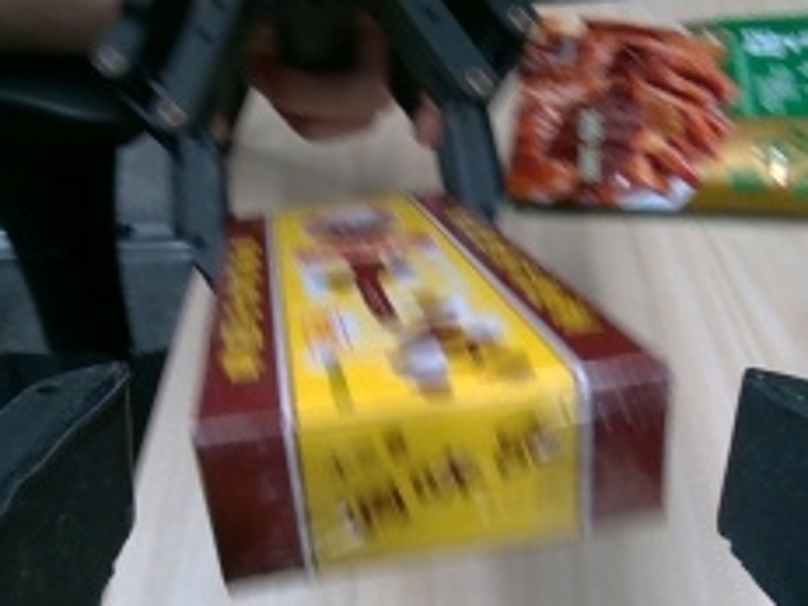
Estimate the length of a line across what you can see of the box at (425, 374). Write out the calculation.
Actual span ~ 6.6 cm
Edges: (201, 401), (642, 348)
Span in pixels = sqrt((642 - 201)**2 + (401 - 348)**2) = 444 px
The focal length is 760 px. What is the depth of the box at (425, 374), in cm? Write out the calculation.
Distance = focal length * actual span / span in pixels = 760 * 6.6 / 444 = 11.3 cm
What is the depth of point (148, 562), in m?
0.250
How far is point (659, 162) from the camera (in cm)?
33.4
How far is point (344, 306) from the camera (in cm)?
14.0
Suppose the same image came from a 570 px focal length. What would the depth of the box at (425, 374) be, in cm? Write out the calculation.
Distance = focal length * actual span / span in pixels = 570 * 6.6 / 444 = 8.5 cm
